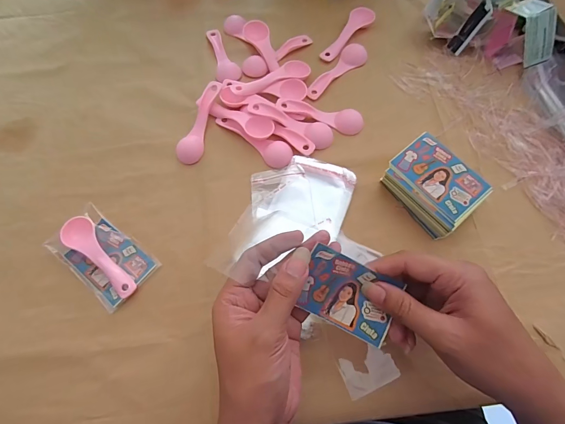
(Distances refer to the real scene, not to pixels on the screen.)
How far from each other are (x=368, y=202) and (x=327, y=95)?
6.30 inches

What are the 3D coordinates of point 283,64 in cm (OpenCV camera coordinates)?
(0.2, -20.0, 42.4)

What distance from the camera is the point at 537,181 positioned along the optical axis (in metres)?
0.36

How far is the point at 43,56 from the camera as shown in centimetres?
48.0

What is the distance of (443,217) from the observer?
1.059ft

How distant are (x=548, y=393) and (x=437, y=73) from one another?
37.7 cm

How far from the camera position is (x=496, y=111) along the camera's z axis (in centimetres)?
39.4

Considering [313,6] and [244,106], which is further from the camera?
[313,6]

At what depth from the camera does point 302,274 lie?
0.823 feet

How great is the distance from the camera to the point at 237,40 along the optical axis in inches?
18.39

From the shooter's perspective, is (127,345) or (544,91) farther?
(544,91)

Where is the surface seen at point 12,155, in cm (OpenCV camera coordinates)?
(-35.7, -7.5, 41.6)

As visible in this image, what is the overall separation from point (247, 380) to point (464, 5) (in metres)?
0.55

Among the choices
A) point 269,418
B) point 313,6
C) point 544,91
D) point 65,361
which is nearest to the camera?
point 269,418

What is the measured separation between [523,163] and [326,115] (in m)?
0.24

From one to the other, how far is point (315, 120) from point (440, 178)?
6.41 inches

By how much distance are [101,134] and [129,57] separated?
0.440 feet

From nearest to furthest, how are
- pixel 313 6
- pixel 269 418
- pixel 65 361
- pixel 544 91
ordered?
pixel 269 418 → pixel 65 361 → pixel 544 91 → pixel 313 6

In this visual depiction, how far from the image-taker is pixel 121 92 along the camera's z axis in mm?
446

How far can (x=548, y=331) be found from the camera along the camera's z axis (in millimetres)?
309

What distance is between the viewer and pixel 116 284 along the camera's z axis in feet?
1.11

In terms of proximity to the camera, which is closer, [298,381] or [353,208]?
[298,381]

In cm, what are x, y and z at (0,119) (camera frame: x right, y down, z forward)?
(-39.7, -13.1, 44.2)
